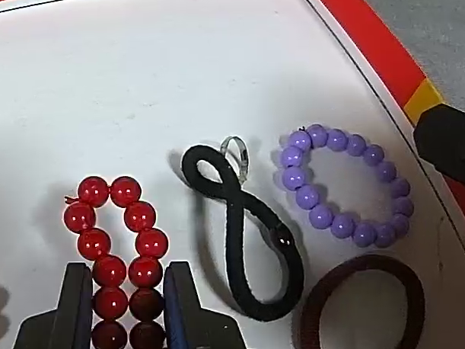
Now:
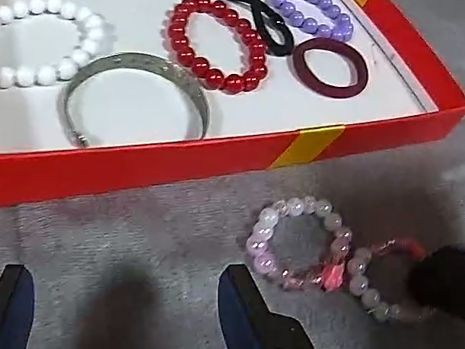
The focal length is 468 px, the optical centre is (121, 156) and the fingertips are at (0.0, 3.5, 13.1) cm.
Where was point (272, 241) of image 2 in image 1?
out of view
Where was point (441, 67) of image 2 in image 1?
out of view
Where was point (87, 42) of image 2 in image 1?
out of view
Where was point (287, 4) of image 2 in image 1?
[304, 185]
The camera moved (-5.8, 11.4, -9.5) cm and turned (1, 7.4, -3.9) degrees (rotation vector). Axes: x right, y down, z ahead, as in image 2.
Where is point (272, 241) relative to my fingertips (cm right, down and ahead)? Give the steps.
Same point in image 1: out of view, so can't triangulate
Depth ≈ 17.6 cm
Right of the camera ≈ 6.0 cm
Down from the camera ≈ 3.4 cm
Offset = (right, down, depth) - fingertips = (6.0, 3.4, 17.6) - (0.0, 3.5, 13.1) = (6.0, -0.1, 4.5) cm
Would the fingertips close on that exact spot? no
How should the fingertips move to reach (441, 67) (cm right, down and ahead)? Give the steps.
Same point in image 1: out of view, so can't triangulate
Depth ≈ 23.2 cm
Right of the camera ≈ 19.5 cm
Down from the camera ≈ -5.4 cm
Offset = (right, down, depth) - fingertips = (19.5, -5.4, 23.2) - (0.0, 3.5, 13.1) = (19.5, -8.9, 10.1) cm
Would the fingertips close on that exact spot? no
